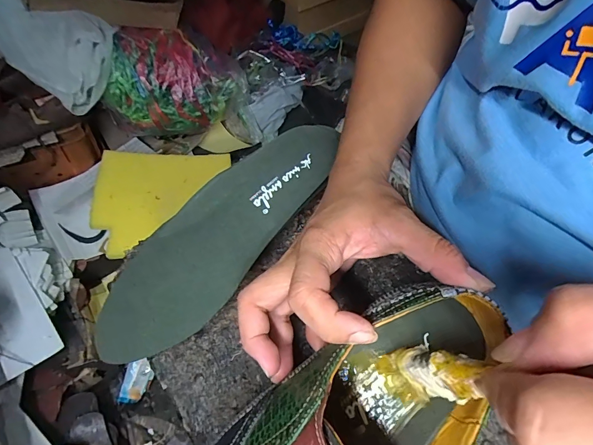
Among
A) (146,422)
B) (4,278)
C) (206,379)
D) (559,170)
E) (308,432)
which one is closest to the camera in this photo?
(308,432)

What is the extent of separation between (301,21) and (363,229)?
829 mm

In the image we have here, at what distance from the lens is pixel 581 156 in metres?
0.191

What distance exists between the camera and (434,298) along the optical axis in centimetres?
18.7

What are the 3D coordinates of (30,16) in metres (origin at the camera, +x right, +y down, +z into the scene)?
(-0.437, -0.337, 0.569)

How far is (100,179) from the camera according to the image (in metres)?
0.683

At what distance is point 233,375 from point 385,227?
0.579ft

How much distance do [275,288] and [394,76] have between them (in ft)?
0.651

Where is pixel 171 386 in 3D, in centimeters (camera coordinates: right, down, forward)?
(-10.3, 13.5, 28.6)

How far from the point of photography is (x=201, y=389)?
0.282 metres

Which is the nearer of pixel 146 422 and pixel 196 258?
pixel 196 258

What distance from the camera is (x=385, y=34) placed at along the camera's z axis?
30.3 centimetres

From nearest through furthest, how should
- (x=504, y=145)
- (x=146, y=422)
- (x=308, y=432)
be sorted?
(x=308, y=432) < (x=504, y=145) < (x=146, y=422)

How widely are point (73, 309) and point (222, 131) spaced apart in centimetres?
48.9

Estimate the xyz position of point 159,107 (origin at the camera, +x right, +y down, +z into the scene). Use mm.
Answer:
(-286, -239, 722)

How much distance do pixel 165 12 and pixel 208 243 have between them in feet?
1.910

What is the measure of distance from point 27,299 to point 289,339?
563mm

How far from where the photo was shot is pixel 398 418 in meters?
0.216

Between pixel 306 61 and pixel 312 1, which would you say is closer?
pixel 312 1

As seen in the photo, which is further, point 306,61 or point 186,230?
point 306,61

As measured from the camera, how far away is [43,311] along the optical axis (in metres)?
0.589

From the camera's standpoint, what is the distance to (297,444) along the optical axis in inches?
6.59

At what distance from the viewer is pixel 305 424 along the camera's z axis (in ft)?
0.555
